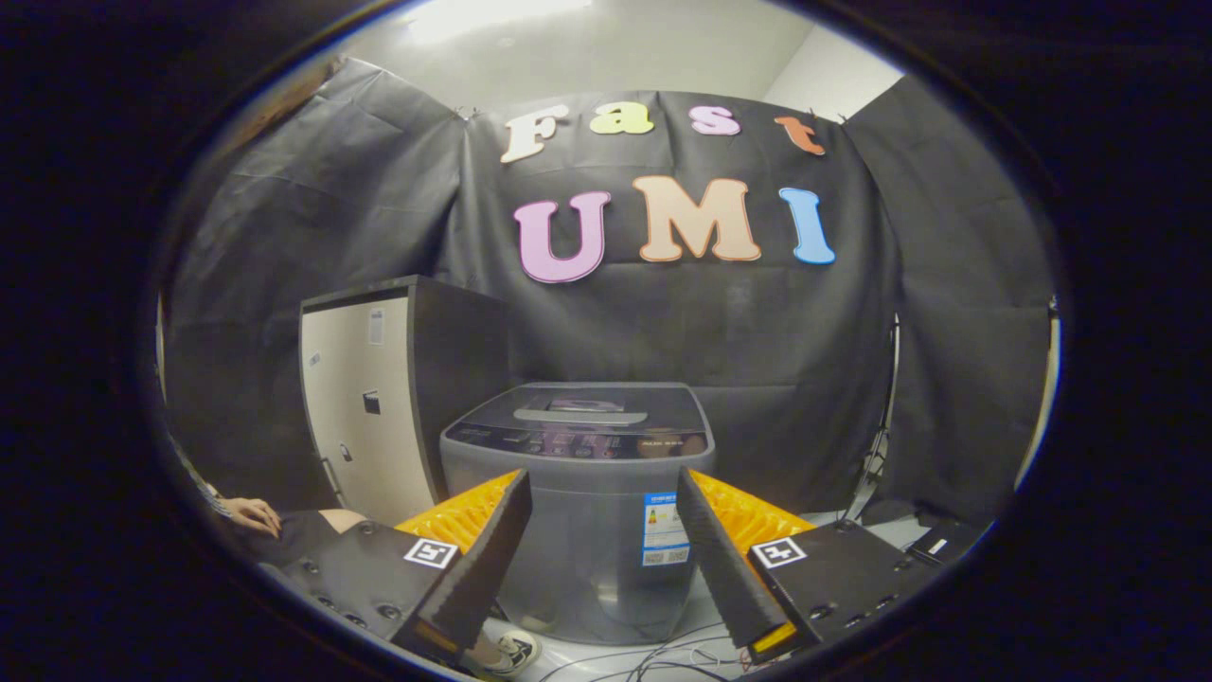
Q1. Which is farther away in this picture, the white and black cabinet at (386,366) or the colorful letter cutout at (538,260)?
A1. The colorful letter cutout

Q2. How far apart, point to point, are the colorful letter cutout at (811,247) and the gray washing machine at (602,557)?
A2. ~97.5 centimetres

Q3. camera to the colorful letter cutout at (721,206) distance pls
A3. ~73.0 centimetres

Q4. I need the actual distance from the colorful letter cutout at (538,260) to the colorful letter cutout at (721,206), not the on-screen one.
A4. ~54.9 centimetres

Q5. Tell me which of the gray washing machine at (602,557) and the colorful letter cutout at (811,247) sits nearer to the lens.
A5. The gray washing machine

